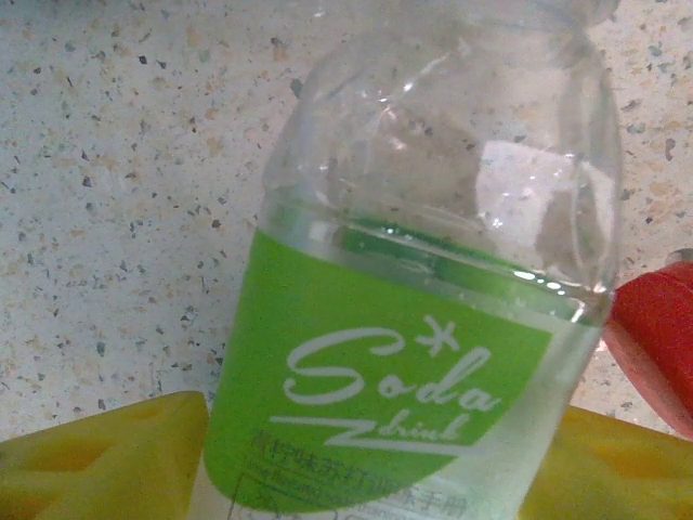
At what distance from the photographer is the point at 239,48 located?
10.4cm

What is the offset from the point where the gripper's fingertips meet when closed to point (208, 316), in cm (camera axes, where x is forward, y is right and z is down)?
(2.7, -4.1, -1.8)

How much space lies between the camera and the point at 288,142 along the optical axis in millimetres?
108

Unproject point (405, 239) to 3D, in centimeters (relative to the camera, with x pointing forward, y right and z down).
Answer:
(5.8, 0.8, -0.3)

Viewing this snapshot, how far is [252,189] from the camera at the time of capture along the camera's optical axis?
11.1 cm

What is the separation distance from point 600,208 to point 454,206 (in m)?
0.04

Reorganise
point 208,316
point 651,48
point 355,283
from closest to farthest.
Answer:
point 355,283 → point 651,48 → point 208,316

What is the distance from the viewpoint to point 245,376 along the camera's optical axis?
65 millimetres

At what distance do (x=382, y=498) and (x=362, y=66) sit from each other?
0.300 ft

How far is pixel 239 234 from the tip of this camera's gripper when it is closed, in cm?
5.5

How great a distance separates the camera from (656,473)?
2.56 inches

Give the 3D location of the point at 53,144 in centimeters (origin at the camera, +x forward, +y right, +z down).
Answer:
(11.4, -8.0, -3.1)

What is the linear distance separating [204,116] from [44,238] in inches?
2.37

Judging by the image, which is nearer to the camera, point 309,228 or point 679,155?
point 309,228

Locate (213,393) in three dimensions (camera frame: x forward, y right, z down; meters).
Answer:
(0.125, -0.039, 0.040)

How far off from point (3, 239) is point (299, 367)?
11.4 cm

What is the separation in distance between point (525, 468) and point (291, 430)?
36mm

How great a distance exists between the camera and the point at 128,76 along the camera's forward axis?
4.27 inches

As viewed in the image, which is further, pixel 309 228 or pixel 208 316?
pixel 208 316

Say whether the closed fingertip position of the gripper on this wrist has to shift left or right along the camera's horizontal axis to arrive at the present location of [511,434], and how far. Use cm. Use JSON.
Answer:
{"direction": "right", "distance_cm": 2.2}

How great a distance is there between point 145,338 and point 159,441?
0.06 meters

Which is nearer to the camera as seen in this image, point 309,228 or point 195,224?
point 309,228

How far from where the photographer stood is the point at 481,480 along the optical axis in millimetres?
60

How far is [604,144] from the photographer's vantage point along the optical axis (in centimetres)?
10.0

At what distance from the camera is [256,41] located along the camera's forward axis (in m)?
0.10

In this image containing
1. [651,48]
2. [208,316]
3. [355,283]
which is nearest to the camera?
[355,283]

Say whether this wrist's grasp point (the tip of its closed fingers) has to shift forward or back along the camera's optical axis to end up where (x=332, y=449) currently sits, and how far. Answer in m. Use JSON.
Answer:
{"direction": "back", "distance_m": 0.034}
